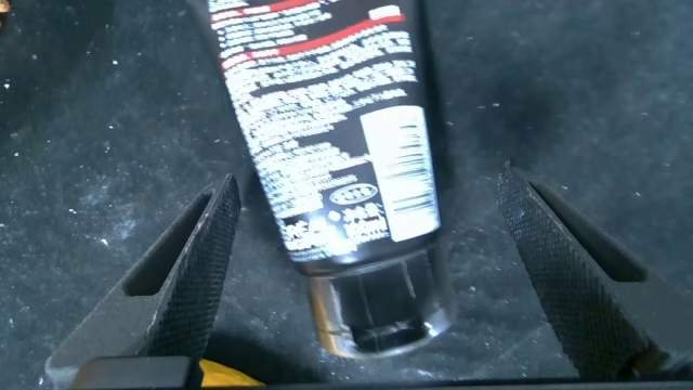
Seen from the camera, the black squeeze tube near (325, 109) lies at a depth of 4.0 in.
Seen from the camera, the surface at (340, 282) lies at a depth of 3.8 in.
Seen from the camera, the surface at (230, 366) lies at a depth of 6.1 in.
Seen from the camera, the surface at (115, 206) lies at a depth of 5.3 in.
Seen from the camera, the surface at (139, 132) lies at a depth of 5.1 in.
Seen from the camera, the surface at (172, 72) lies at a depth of 4.9 in.
